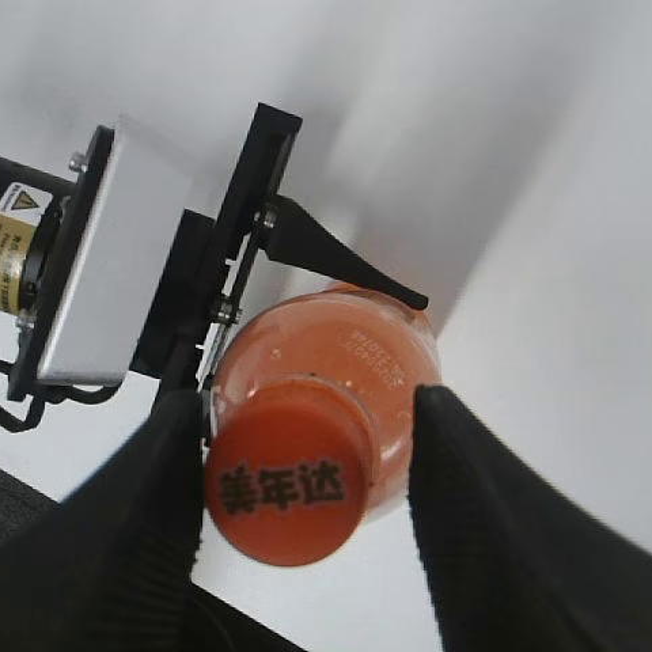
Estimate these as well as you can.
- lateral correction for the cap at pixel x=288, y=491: Left: 0.004 meters
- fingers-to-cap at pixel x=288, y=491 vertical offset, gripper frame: Down: 0.004 meters
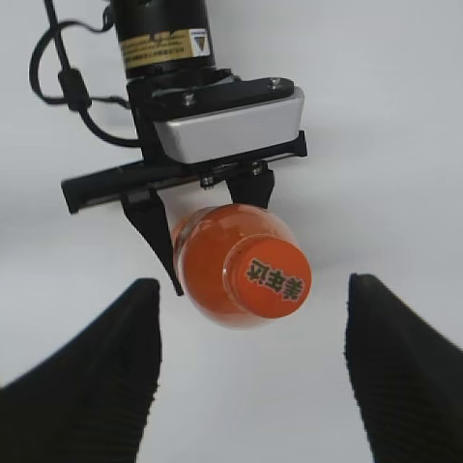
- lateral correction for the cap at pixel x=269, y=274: Right: 0.005 meters
